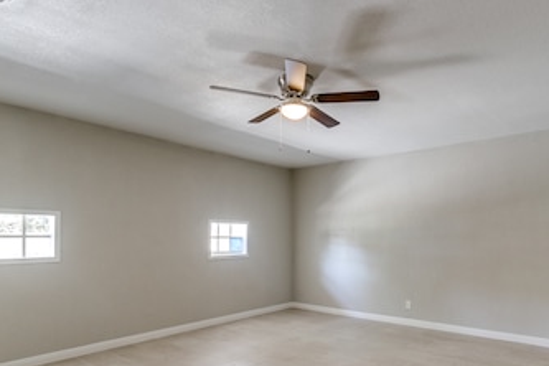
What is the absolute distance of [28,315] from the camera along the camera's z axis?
3923mm

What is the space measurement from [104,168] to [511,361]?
539cm

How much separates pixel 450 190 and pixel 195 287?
13.6 ft

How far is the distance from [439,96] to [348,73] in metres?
1.09

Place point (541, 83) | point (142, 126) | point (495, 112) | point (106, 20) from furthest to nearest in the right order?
1. point (142, 126)
2. point (495, 112)
3. point (541, 83)
4. point (106, 20)

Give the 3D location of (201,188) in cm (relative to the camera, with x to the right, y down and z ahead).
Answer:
(-110, 16, 581)

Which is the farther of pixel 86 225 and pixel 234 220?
pixel 234 220

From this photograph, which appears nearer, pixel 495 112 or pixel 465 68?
pixel 465 68

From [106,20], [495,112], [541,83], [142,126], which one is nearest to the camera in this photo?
[106,20]

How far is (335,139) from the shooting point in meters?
5.13

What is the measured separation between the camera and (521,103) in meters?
3.70

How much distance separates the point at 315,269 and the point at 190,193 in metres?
2.75

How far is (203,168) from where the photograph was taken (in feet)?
19.3

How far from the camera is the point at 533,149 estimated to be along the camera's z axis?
4538 millimetres

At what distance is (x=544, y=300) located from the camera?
13.5 ft

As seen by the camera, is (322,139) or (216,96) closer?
(216,96)

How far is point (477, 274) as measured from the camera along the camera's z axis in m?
4.72

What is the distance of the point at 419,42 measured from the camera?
2681mm

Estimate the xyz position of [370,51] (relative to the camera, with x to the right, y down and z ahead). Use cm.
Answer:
(73, -93, 282)

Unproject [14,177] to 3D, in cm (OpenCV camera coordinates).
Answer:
(-274, 1, 411)

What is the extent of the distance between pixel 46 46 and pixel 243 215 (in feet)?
12.7

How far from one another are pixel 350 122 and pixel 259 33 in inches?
80.9

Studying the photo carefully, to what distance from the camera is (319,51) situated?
2831 mm
